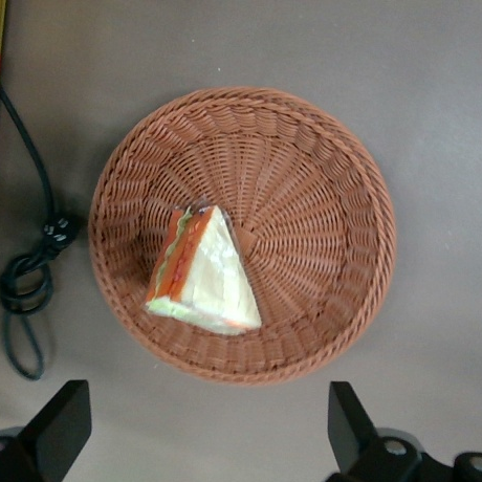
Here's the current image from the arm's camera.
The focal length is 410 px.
Which vertical line of a 3x3 composition grid lies farther from the basket at (345, 209): right or left?
A. right
B. left
B. left
Seen through the back of a slide of this image, which side holds the basket at (345, 209), right or left?
A. right
B. left
B. left
